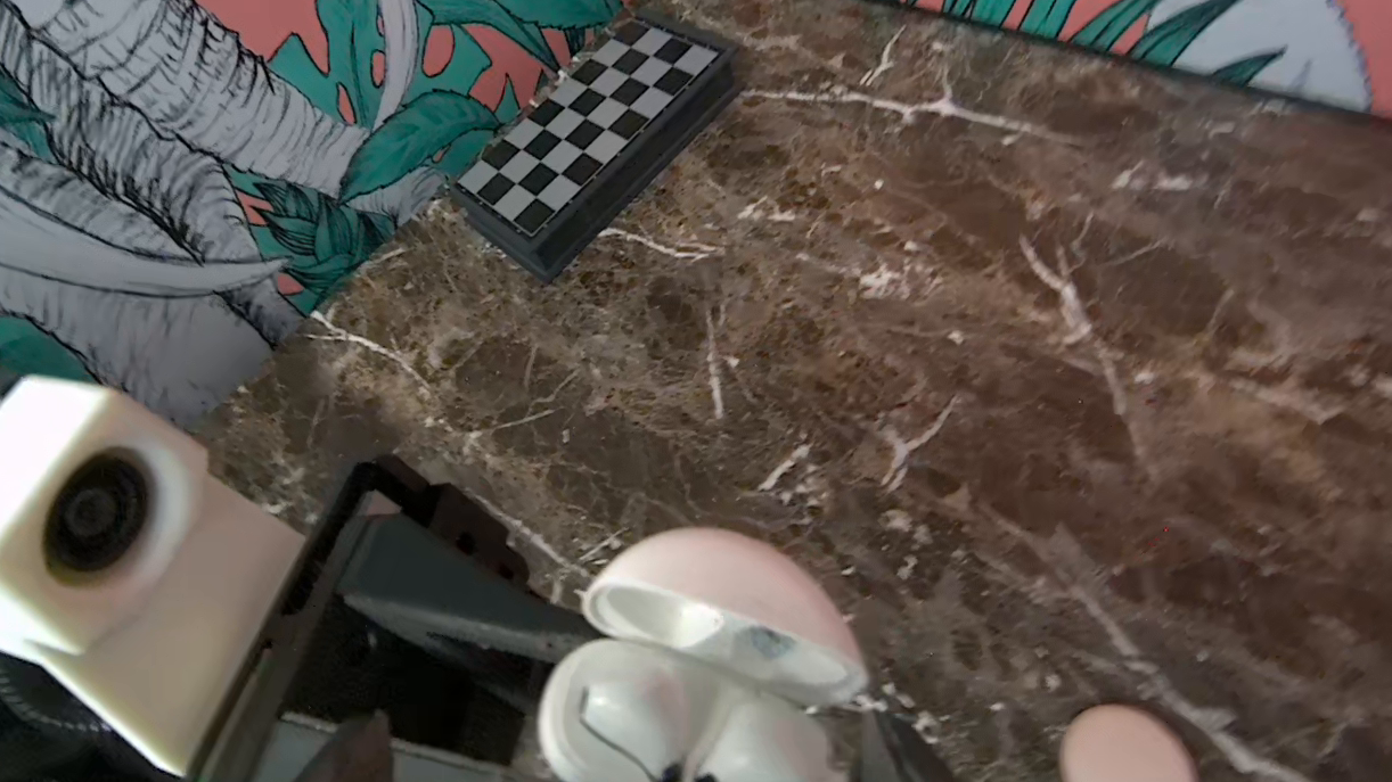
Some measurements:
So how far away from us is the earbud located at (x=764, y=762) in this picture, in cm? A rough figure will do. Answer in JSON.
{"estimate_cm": 12}

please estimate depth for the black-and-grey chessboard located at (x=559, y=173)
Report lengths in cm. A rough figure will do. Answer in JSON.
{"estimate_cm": 63}

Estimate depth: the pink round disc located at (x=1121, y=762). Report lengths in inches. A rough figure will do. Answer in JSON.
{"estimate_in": 13}

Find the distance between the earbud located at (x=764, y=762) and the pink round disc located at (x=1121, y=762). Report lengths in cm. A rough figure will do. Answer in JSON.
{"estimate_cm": 31}

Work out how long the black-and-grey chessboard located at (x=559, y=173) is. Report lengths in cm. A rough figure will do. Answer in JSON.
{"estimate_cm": 25}

